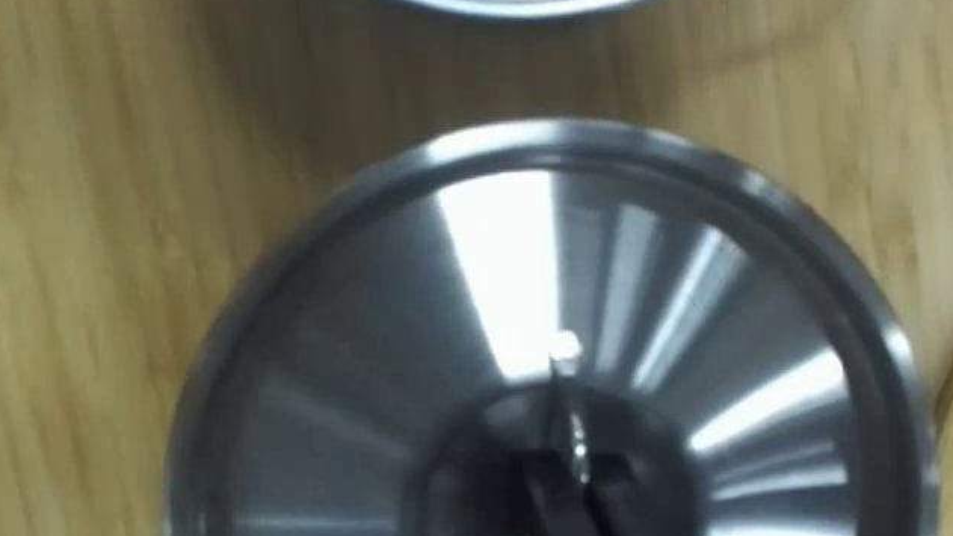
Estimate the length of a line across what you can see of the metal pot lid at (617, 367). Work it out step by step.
Actual size ≈ 11.1 cm
Edge pixels: (179, 408), (907, 341)
Size in the image = sqrt((907 - 179)^2 + (408 - 341)^2) = 731 px
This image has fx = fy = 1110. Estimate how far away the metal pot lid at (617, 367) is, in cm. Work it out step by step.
Distance = focal length * actual size / size in the image = 1110 * 11.1 / 731 = 16.9 cm
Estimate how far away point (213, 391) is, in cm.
17.1
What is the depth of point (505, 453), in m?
0.169
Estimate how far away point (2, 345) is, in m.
0.250
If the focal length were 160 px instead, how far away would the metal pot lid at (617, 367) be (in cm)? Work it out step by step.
Distance = focal length * actual size / size in the image = 160 * 11.1 / 731 = 2.4 cm
